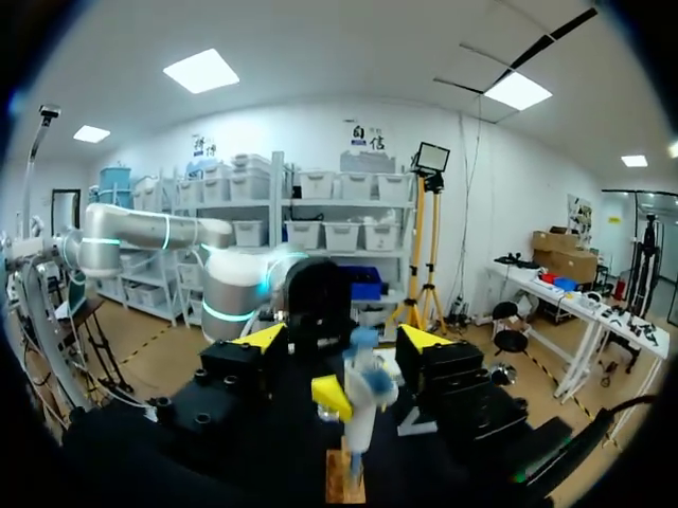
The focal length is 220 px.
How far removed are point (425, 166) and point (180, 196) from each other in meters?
2.302

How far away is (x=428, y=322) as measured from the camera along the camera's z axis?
93.74 inches

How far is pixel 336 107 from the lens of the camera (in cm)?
216.8

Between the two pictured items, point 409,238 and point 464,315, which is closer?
point 409,238

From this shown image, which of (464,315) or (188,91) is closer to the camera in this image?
(188,91)

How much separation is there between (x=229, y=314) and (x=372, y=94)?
256.1 cm

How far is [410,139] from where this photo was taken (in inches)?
87.44

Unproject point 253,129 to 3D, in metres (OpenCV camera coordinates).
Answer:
(-1.046, -1.367, 2.193)

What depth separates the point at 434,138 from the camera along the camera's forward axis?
2.217m

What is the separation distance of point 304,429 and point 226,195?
2003mm

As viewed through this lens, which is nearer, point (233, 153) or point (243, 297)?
point (243, 297)

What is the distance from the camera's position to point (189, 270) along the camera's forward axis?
187.0 centimetres

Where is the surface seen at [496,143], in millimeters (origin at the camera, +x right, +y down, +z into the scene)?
(2019, -1374, 2216)

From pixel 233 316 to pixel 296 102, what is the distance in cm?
259.2

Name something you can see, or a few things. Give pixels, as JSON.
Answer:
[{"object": "wooden rack", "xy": [345, 478]}]

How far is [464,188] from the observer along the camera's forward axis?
229.3 centimetres

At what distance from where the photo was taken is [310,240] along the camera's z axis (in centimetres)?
180.8

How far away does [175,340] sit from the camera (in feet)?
5.572
